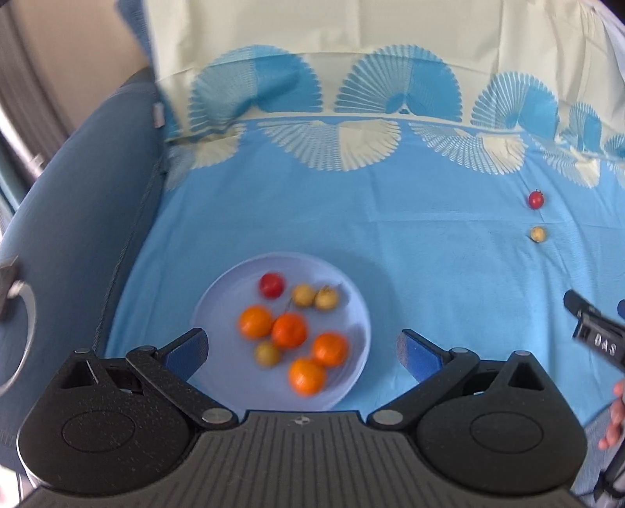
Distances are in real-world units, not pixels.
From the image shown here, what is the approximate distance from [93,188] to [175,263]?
16.4 centimetres

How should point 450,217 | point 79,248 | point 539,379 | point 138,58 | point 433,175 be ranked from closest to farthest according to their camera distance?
point 539,379 → point 79,248 → point 450,217 → point 433,175 → point 138,58

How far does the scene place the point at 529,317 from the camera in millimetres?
288

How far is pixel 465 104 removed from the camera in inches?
18.61

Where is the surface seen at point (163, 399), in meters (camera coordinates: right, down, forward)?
(-0.039, 0.038, 0.067)

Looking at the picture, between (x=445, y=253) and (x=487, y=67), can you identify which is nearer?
(x=445, y=253)

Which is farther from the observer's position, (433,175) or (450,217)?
(433,175)

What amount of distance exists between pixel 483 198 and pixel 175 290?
48.0 centimetres

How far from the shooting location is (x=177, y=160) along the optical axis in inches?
19.52

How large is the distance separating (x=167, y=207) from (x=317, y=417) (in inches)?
17.28

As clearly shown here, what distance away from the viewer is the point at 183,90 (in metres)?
0.430

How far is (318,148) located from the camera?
1.522 ft

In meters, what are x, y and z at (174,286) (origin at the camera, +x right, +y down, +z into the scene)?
(-0.171, 0.032, 0.356)

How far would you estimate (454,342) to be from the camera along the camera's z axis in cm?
28.9

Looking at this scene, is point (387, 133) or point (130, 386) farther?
point (387, 133)

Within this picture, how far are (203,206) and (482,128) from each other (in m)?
0.572

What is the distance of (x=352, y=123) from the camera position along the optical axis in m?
0.495

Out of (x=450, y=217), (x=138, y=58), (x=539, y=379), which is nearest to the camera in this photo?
(x=539, y=379)

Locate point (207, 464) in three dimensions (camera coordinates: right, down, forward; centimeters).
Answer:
(-1.9, 3.9, 4.4)

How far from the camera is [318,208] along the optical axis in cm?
40.8

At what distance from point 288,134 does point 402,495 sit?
51.4 cm

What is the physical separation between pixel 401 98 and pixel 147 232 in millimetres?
518

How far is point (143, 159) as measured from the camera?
415mm
